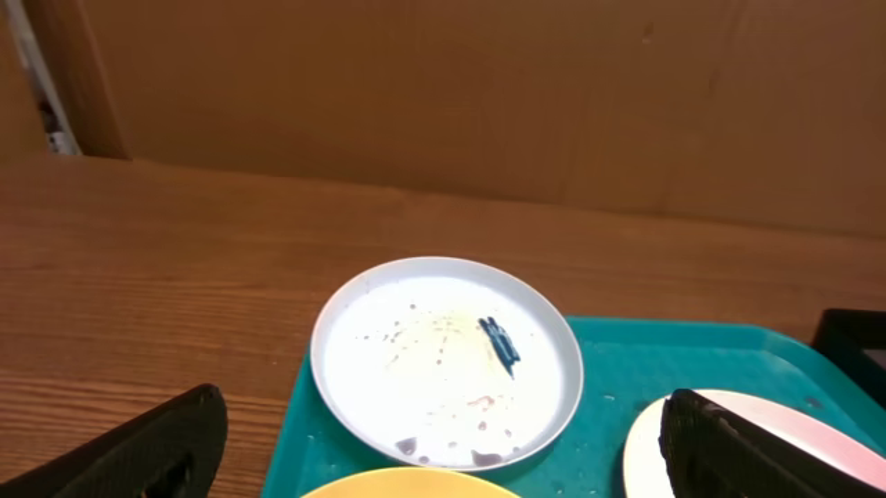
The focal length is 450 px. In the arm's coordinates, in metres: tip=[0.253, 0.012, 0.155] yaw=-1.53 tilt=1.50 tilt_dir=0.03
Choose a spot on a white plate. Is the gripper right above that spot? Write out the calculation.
White plate: pixel (420, 392)
Where the gripper would land: below the picture
Offset right in the picture ≈ 0.002 m
Offset up in the picture ≈ 0.147 m
Picture right, in the arm's axes = (cos(yaw), sin(yaw)) = (cos(-1.53), sin(-1.53)) = (0.041, -0.999)
Picture up, in the arm's axes = (-sin(yaw), cos(yaw)) = (0.999, 0.041)
Move = offset right · picture right + offset up · picture up = 0.002 · (0.041, -0.999) + 0.147 · (0.999, 0.041) = (0.147, 0.004) m
Goal = tip + move = (0.253, 0.012) + (0.147, 0.004) = (0.400, 0.016) m
Distance to move = √(0.147² + 0.004²) = 0.147 m
Lined up (within 0.02 m)? 0.147 ≥ 0.02, so no
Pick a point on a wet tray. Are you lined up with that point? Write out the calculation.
Wet tray: pixel (647, 357)
Where the gripper would land: below the picture
Offset right in the picture ≈ 0.182 m
Offset up in the picture ≈ 0.204 m
Picture right, in the arm's axes = (cos(yaw), sin(yaw)) = (cos(-1.53), sin(-1.53)) = (0.041, -0.999)
Picture up, in the arm's axes = (-sin(yaw), cos(yaw)) = (0.999, 0.041)
Move = offset right · picture right + offset up · picture up = 0.182 · (0.041, -0.999) + 0.204 · (0.999, 0.041) = (0.211, -0.173) m
Goal = tip + move = (0.253, 0.012) + (0.211, -0.173) = (0.464, -0.161) m
Distance to move = √(0.211² + (-0.173)²) = 0.273 m
Lined up (within 0.02 m)? 0.273 ≥ 0.02, so no
